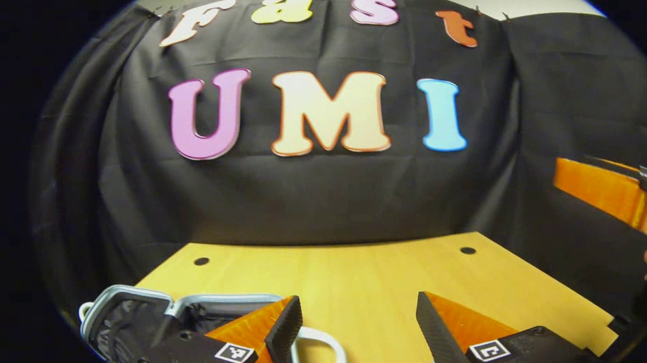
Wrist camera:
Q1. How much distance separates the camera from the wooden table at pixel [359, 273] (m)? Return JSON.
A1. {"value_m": 0.501}

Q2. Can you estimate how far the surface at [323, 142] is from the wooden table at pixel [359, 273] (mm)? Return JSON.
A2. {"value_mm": 409}

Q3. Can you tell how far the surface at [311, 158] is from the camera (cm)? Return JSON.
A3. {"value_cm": 63.4}

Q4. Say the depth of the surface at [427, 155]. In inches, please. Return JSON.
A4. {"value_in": 25.0}

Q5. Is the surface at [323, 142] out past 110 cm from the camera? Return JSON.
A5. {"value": false}

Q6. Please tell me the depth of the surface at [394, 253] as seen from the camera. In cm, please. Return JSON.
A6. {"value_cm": 59.2}

